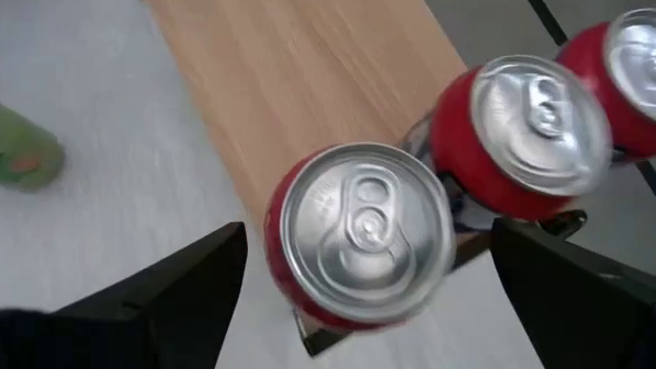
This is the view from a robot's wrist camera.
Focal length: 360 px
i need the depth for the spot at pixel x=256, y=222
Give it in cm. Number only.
22.8

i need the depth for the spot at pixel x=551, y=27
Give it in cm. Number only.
155.8

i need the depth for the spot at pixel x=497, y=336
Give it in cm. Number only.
37.4

